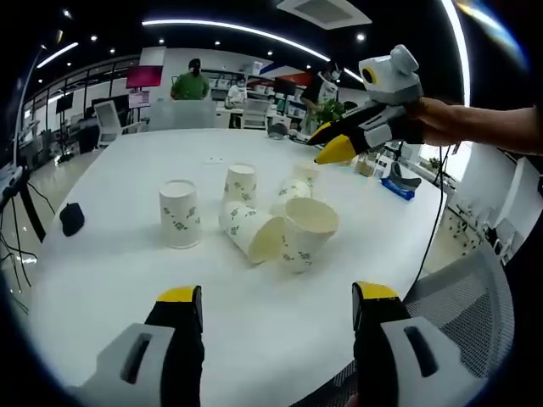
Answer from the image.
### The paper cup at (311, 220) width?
54 millimetres

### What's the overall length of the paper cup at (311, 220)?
100 millimetres

